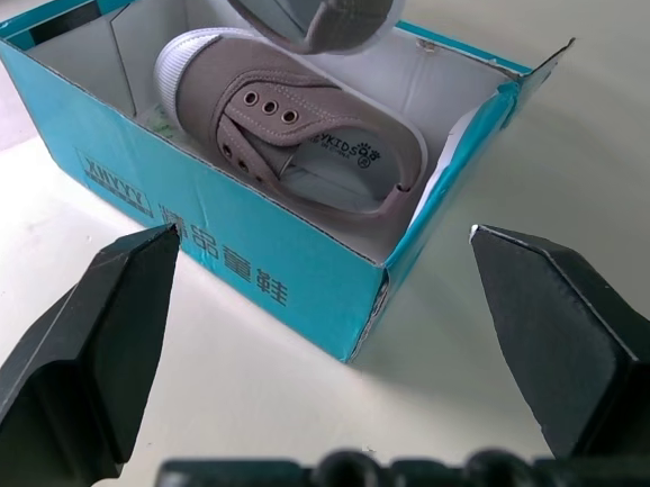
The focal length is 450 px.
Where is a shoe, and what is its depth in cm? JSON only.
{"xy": [296, 135], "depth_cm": 21.4}
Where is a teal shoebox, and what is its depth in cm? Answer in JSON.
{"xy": [79, 54], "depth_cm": 23.9}
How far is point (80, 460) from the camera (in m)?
0.07
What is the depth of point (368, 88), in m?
0.26
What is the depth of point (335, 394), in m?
0.19
